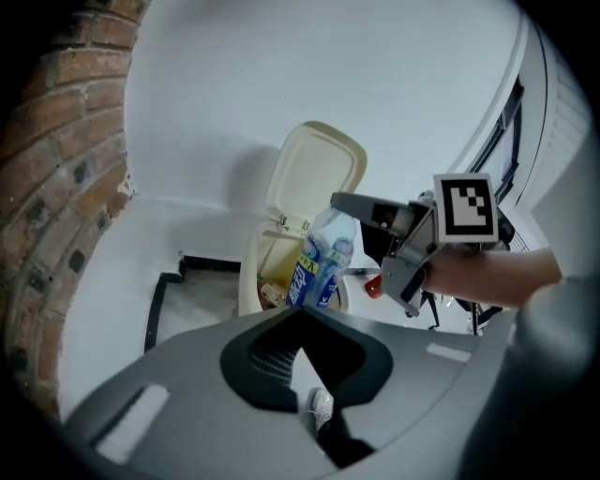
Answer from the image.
**Work out how far the spot at <242, 189> is from the camera's viewpoint. Tell me briefly.**
36.6 centimeters or so.

**Give me the depth of the bin @ <248, 282>. Tell me briefly.**
Its depth is about 21.6 centimeters.

**From the camera, how far is the spot at <197, 142>? Tell me briefly.**
The spot at <197, 142> sits about 24.7 centimeters away.

**How far is the spot at <227, 202> located from the bin @ <248, 282>? Tell me briefly.**
The distance is about 27.1 centimeters.

**What is the distance between the camera and the spot at <355, 263>? Tell me briefly.**
The spot at <355, 263> sits about 80.0 centimeters away.

**Out of the spot at <227, 202> and the spot at <350, 136>, which one is the farther away? Tell me briefly.**
I think the spot at <227, 202>.

